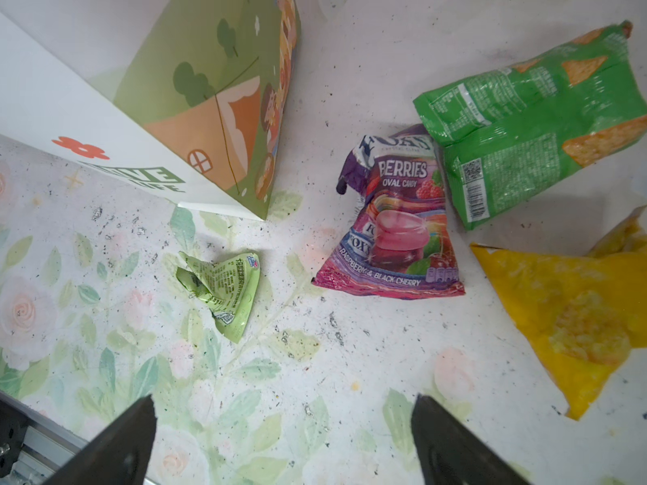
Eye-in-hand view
If the image were flipped horizontally, which would be further left, the yellow packet seen at (584, 310) or the small pale green packet seen at (223, 289)?
Answer:
The yellow packet
If a cover slid in from the right edge of the image, would the yellow packet seen at (584, 310) be hidden after or before the small pale green packet seen at (223, 289)?
Answer:
Before
If a function returns true when its first argument is farther from the camera, does `check(the yellow packet seen at (584, 310), the small pale green packet seen at (223, 289))` return true?
Answer:
No
